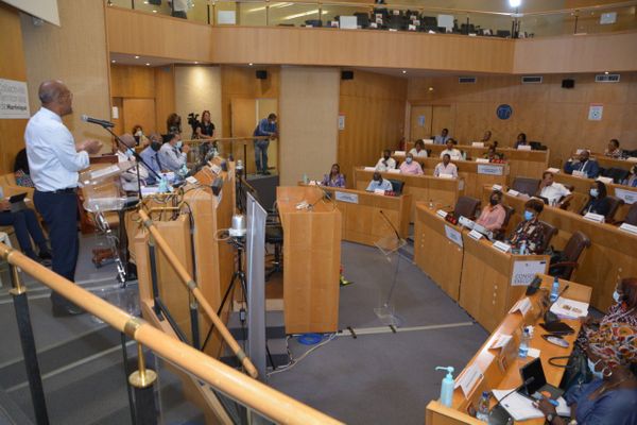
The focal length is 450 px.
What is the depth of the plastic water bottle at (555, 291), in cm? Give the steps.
Endpoints: (558, 278), (552, 302)
Actual span ≈ 24.0 cm
Span in the image = √((558 − 552)² + (302 − 278)²) = 25 px
Distance = focal length × actual span / span in the image = 450 × 24.0 / 25 = 432.0 cm
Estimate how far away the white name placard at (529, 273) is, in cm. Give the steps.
Endpoints: (511, 273), (544, 272)
Actual span ≈ 35.3 cm
Span in the image = √((544 − 511)² + (273 − 272)²) = 33 px
Distance = focal length × actual span / span in the image = 450 × 35.3 / 33 = 481.4 cm
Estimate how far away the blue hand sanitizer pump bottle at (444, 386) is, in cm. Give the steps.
Endpoints: (445, 366), (446, 406)
Actual span ≈ 22.6 cm
Span in the image = √((446 − 445)² + (406 − 366)²) = 40 px
Distance = focal length × actual span / span in the image = 450 × 22.6 / 40 = 254.2 cm
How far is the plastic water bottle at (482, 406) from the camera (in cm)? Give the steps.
Endpoints: (485, 391), (482, 421)
Actual span ≈ 18.2 cm
Span in the image = √((485 − 482)² + (421 − 391)²) = 30 px
Distance = focal length × actual span / span in the image = 450 × 18.2 / 30 = 273.0 cm
